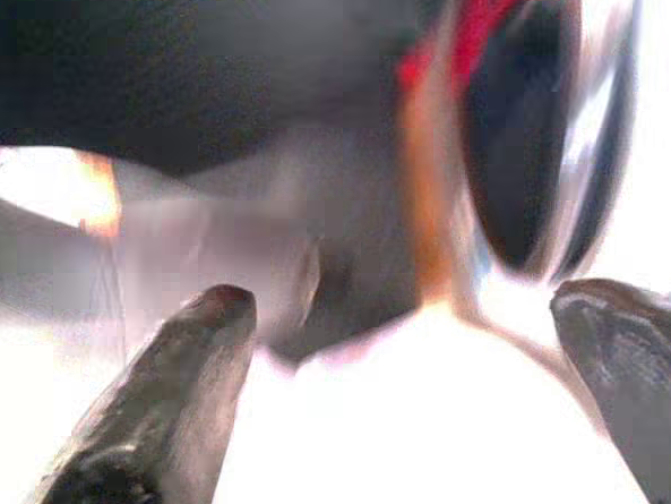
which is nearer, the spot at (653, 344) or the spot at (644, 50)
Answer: the spot at (653, 344)
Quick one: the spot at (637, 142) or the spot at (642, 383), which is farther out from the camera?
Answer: the spot at (637, 142)
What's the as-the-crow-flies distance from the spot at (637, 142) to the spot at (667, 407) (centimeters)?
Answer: approximately 20.1 cm
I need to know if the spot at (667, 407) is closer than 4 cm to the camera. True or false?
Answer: false
